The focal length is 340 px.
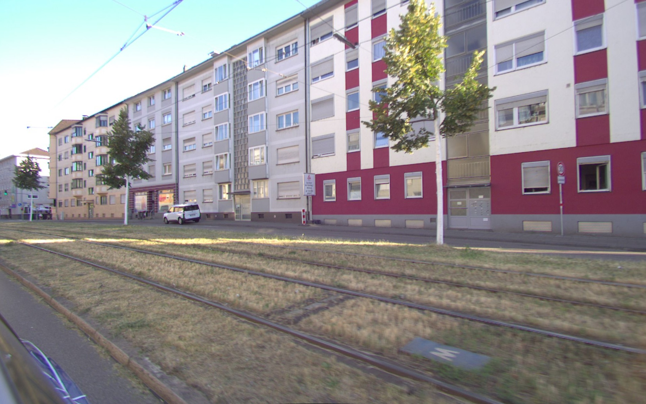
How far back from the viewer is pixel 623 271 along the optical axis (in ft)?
19.1

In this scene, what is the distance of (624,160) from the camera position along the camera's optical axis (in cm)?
1382

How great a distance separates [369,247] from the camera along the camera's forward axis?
9.92 m

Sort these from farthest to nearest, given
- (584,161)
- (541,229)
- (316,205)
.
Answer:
(316,205), (541,229), (584,161)

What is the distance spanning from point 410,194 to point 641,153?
1028 cm

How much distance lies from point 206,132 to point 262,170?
9.88 meters

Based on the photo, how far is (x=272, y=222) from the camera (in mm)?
27914

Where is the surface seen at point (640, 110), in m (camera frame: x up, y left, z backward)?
(3.53, -12.98, -13.50)

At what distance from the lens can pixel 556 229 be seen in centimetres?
1534

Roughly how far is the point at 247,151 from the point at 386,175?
1424cm

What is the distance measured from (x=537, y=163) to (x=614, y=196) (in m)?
3.12

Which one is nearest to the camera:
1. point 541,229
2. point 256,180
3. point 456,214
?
point 541,229

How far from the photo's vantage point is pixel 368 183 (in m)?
21.9

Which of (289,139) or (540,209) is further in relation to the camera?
(289,139)

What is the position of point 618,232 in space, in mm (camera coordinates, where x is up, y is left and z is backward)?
(-1282, -12480, -13952)

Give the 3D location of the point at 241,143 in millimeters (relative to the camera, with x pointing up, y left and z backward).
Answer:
(5343, 7288, -32095)

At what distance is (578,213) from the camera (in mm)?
14817

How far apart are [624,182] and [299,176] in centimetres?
1861

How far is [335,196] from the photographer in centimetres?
2369

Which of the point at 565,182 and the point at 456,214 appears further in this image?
the point at 456,214

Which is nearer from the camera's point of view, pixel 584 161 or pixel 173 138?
pixel 584 161

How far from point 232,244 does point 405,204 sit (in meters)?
12.5

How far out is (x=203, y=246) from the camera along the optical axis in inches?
409
